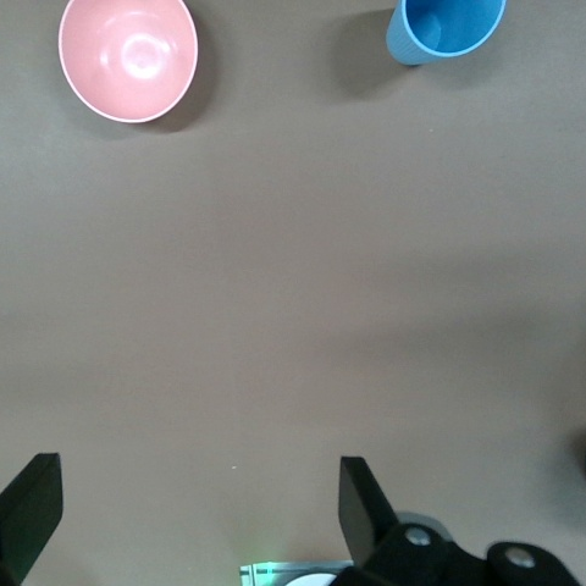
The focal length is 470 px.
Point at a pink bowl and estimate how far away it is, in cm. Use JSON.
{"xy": [128, 51], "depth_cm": 49.7}
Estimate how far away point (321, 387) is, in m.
0.59
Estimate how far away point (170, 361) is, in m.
0.60
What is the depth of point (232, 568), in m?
0.67
